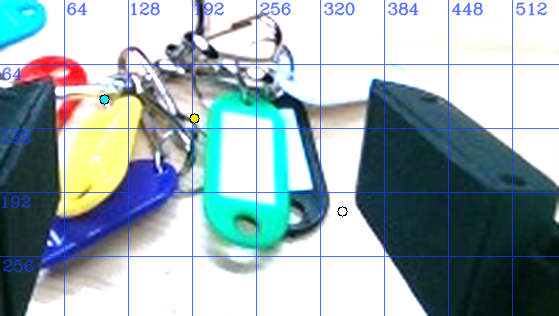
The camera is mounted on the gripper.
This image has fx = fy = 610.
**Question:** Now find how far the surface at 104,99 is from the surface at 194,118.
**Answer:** 0.027 m

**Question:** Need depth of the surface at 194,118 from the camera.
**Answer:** 0.176 m

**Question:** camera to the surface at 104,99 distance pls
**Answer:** 0.172 m

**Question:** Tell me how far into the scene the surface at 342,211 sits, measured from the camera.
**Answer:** 0.164 m

